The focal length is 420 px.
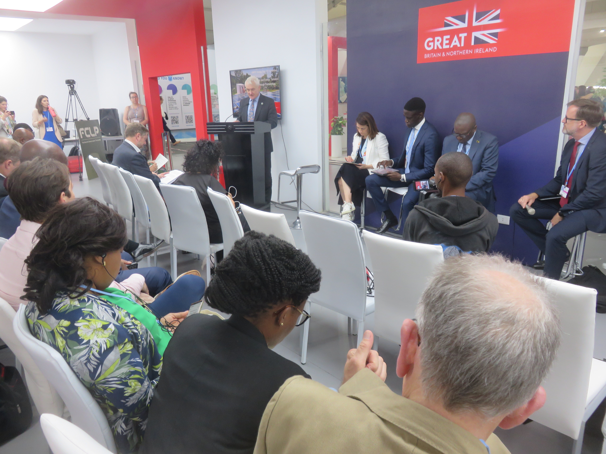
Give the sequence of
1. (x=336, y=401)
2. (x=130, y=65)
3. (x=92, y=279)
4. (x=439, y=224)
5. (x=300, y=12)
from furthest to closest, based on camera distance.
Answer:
(x=130, y=65), (x=300, y=12), (x=439, y=224), (x=92, y=279), (x=336, y=401)

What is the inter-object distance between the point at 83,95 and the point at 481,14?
12.1 metres

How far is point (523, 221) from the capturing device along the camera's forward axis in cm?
363

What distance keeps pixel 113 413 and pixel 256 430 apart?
0.51m

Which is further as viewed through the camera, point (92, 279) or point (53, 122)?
point (53, 122)

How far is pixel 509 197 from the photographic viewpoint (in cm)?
396

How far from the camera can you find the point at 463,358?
2.13 ft

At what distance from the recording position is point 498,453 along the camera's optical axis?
77cm

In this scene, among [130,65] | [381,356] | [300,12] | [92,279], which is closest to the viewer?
[92,279]

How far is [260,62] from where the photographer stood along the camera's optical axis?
6.23 meters

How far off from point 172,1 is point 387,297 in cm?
763

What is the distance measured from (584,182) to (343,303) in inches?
87.9

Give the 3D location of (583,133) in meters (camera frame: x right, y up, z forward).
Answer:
(2.11, 0.70, 3.15)

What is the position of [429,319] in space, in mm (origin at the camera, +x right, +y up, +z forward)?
(219, -160, 722)

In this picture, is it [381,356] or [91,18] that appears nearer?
[381,356]

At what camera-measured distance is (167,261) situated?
4168 mm

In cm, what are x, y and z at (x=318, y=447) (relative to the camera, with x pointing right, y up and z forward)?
(2, -34, 64)

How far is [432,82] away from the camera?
4285 mm

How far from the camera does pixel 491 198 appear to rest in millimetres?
3900

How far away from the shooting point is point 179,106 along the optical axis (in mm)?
11500

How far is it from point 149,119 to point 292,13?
561cm

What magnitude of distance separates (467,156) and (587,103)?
1.39 metres

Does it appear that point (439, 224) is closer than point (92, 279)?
No
